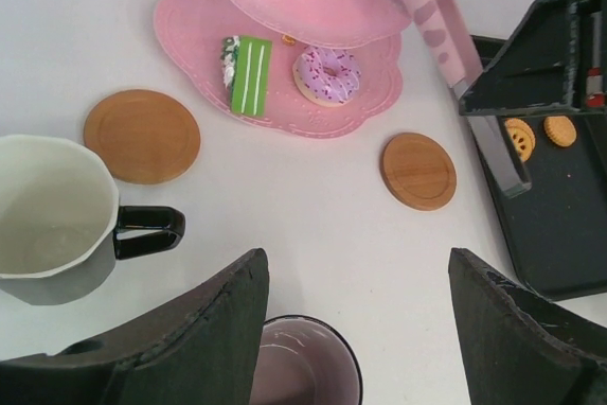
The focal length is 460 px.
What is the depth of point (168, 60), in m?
0.426
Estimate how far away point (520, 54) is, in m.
0.260
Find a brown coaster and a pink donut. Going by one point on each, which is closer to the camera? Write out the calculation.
Brown coaster: at (141, 128), depth ≈ 38.6 cm
Pink donut: at (325, 69), depth ≈ 46.0 cm
Comparison: 38.6 < 46.0
Closer: brown coaster
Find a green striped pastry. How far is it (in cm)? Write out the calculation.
Pixel: (247, 51)
Edge pixels: (240, 113), (248, 37)
Apparent size = sqrt((248 - 240)^2 + (113 - 37)^2) = 76 px
Physical size ≈ 6.8 cm
Depth = focal length * physical size / apparent size = 460 * 6.8 / 76 = 41.2 cm
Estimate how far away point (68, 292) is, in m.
0.275
